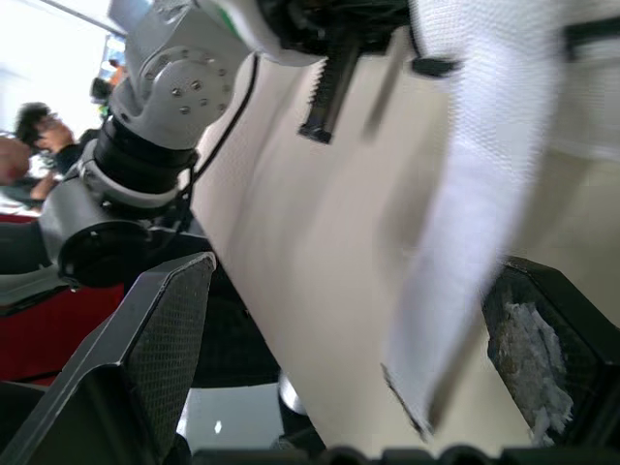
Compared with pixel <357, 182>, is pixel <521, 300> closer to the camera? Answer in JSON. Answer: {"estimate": true}
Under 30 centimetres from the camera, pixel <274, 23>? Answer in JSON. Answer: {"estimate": true}
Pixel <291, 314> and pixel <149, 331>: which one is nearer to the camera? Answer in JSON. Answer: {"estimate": "pixel <149, 331>"}
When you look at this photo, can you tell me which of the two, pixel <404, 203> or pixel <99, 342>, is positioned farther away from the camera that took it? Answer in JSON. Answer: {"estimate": "pixel <404, 203>"}
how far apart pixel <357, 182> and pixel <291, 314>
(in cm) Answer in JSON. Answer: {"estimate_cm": 7.8}
